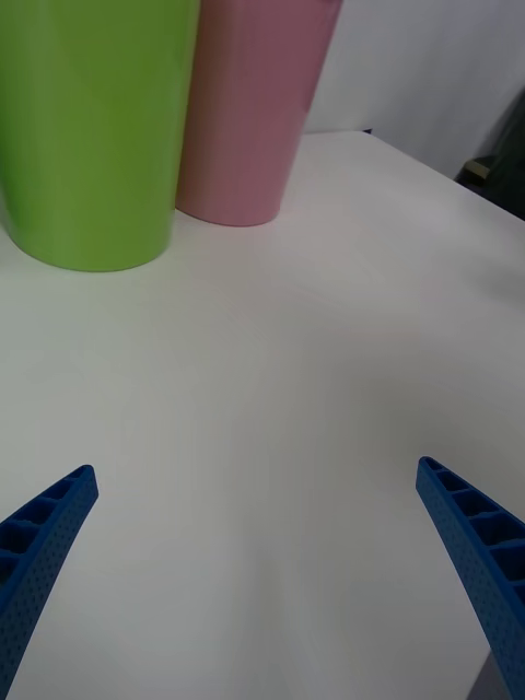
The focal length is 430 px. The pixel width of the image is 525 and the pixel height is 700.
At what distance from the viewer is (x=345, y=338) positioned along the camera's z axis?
38.1 centimetres

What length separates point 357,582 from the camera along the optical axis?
0.229 m

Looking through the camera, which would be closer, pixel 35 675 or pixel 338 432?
pixel 35 675

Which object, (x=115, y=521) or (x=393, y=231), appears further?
(x=393, y=231)

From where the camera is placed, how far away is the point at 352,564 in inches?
9.26

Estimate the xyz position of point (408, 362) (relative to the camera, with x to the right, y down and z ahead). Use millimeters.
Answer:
(129, 9, 376)

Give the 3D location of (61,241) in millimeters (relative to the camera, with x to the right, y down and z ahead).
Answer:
(-162, -91, 348)

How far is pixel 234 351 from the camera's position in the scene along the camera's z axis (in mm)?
341

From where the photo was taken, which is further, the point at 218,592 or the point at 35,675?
the point at 218,592

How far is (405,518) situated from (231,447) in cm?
11.6

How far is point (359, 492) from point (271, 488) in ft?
0.186

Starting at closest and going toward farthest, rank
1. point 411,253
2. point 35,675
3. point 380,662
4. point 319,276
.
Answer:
point 35,675 → point 380,662 → point 319,276 → point 411,253

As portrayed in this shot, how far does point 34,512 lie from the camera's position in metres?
0.118

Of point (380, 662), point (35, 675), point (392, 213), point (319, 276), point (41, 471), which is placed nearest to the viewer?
point (35, 675)

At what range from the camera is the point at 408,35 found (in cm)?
76.8

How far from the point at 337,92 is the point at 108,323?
64.8 centimetres

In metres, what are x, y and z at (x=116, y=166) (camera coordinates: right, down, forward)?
(-0.106, -0.136, 0.314)

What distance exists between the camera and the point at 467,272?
0.535m

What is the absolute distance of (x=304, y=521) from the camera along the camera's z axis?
24.7cm

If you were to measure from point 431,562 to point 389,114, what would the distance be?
90.6 centimetres

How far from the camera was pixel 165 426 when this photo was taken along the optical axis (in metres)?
0.276

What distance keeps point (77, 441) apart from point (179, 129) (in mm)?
252

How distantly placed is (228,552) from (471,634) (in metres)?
0.135
